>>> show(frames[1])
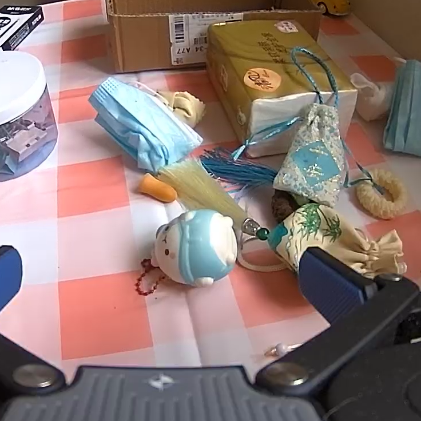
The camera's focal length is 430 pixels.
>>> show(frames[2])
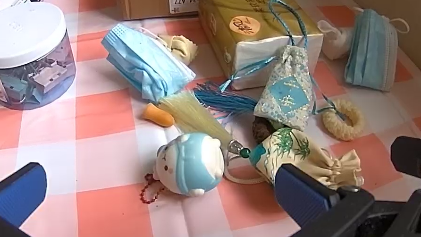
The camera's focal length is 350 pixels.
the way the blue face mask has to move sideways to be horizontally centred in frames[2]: right.
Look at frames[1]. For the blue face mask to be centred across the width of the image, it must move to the right.
